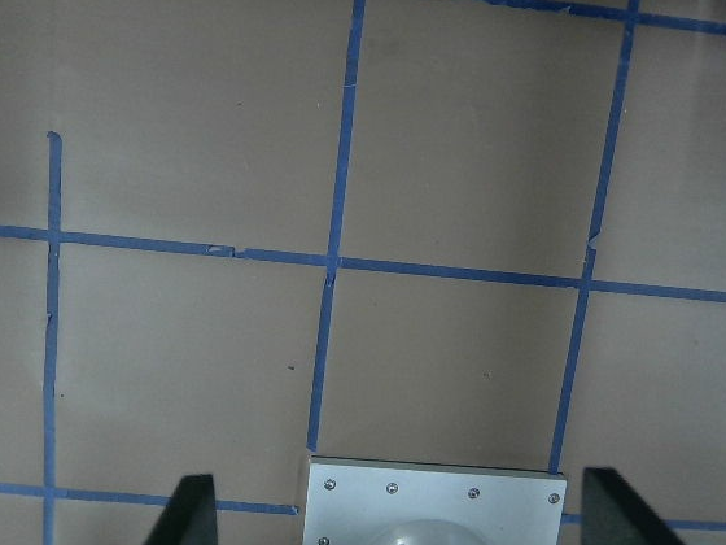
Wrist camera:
Operator: The spot at pixel column 598, row 138 and the spot at pixel column 201, row 257: distance, in cm? Roughly is fine.
Robot: 37 centimetres
Operator: From this vantage point, how far off is the spot at pixel column 392, row 9, in cm? Roughly is fine.
Robot: 51 centimetres
Operator: please estimate depth for the spot at pixel column 722, row 520
In cm, please. Roughly is fine.
Robot: 62 centimetres
Operator: depth from camera for the spot at pixel column 598, row 138
In cm, please. Roughly is fine.
Robot: 54 centimetres
Operator: What's the camera's distance to the spot at pixel column 445, row 296, in cm? Roughly is fine.
Robot: 56 centimetres
Operator: I want to know how far the spot at pixel column 284, row 121 is from the camera. In cm, please. Roughly is fine.
Robot: 52 centimetres
Operator: what depth is the spot at pixel column 445, row 274 at
In cm, please. Roughly is fine.
Robot: 55 centimetres
